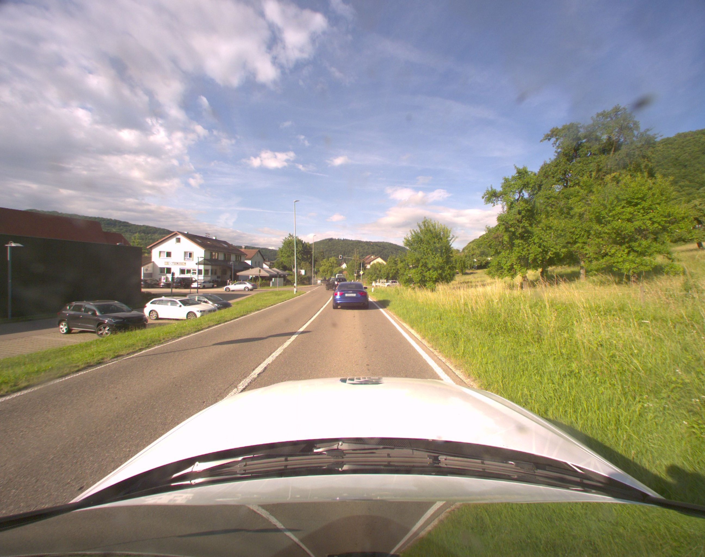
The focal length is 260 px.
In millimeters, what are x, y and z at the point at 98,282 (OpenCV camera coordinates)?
(-22570, 507, 22994)

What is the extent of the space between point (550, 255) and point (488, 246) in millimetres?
4170

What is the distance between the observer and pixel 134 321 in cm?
1355

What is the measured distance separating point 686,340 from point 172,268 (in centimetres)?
6030

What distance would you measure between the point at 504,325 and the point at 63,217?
8693cm

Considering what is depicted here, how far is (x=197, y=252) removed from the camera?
49.1 meters

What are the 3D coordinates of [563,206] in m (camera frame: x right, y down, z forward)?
(19.52, -6.57, 24.96)

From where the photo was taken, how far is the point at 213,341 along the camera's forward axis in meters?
6.61

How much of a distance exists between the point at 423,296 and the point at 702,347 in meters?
13.4

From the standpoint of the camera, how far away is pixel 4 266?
17.7 meters

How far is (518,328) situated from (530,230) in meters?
13.3

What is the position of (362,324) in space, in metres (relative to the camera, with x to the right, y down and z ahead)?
(0.17, 1.54, 8.69)

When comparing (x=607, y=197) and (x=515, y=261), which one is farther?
(x=515, y=261)

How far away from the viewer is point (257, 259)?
77.6 meters

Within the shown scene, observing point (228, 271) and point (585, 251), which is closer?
point (585, 251)

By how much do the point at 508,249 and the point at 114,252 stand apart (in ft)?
111

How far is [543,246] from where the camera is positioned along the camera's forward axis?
1661 centimetres

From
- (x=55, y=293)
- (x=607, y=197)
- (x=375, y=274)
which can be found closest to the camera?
(x=607, y=197)

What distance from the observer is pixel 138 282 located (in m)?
26.2

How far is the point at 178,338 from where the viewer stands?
707 centimetres

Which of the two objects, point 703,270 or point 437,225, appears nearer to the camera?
point 703,270

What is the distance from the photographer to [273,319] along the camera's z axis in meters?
10.1

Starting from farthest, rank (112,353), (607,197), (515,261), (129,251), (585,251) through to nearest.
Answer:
(129,251), (515,261), (585,251), (607,197), (112,353)
